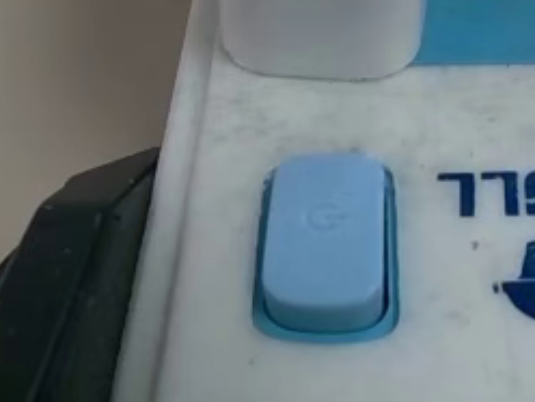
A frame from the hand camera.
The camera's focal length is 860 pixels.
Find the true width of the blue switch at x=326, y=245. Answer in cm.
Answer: 1.2
